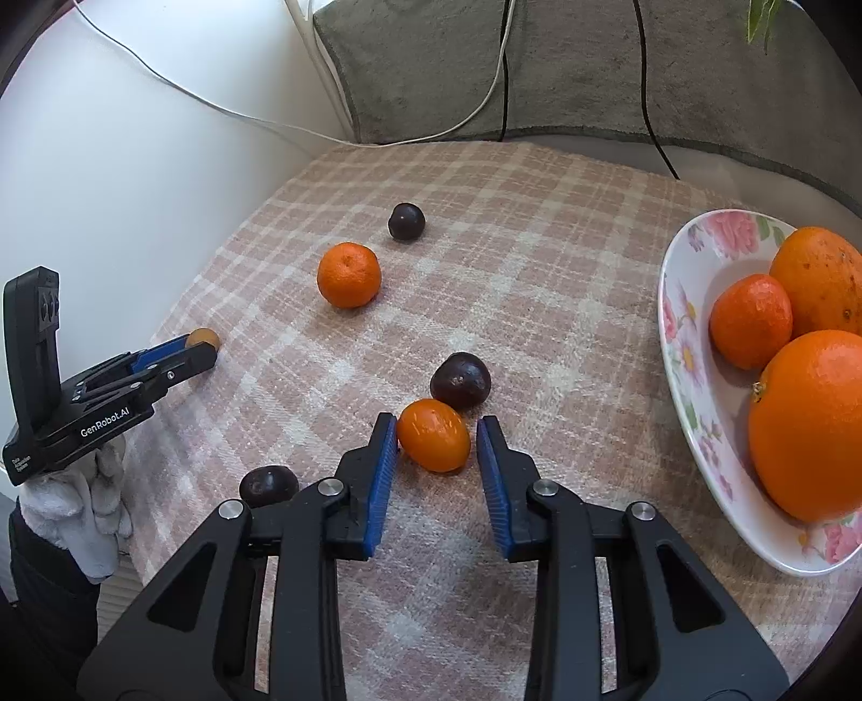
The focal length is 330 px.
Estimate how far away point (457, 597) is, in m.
0.09
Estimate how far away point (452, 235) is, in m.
0.20
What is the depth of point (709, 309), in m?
0.11
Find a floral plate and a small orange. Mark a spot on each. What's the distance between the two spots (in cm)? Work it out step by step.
Floral plate: at (693, 271), depth ~ 11.0 cm
Small orange: at (348, 271), depth ~ 17.0 cm
Gap in the image plane ~ 15.9 cm
Depth gap = 17.0 - 11.0 = 6.0 cm
Total distance = sqrt(gap in the image plane**2 + depth gap**2) = sqrt(15.9**2 + 6.0**2) = 17.0 cm
